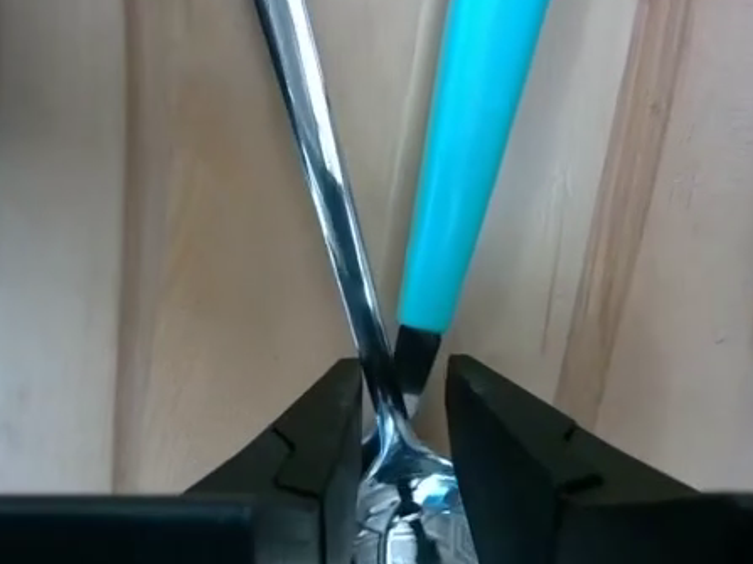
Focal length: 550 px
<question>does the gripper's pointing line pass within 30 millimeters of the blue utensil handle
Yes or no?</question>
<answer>No.</answer>
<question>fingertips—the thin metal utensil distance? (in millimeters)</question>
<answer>37 millimeters.</answer>
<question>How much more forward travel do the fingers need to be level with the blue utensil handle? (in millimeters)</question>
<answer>6 millimeters.</answer>
